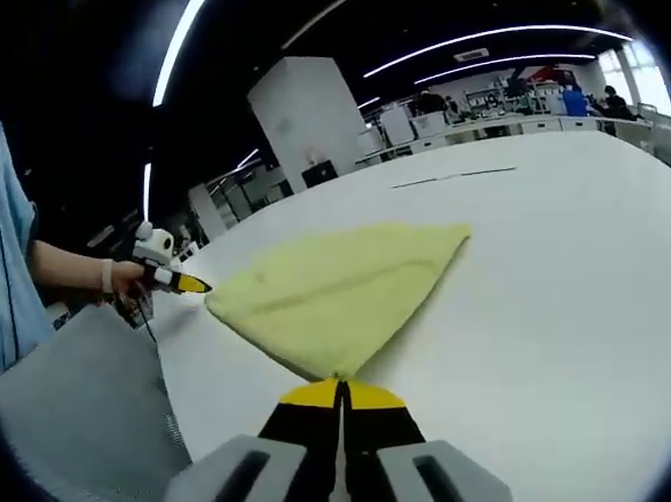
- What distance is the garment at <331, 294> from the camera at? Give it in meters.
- 0.209 m
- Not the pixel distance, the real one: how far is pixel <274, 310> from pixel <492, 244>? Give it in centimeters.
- 21.4 cm
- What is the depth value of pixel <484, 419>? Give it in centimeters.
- 7.1 cm
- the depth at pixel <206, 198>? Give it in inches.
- 217.1 in
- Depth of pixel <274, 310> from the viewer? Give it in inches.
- 8.8 in
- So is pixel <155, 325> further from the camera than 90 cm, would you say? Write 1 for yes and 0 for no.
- 0
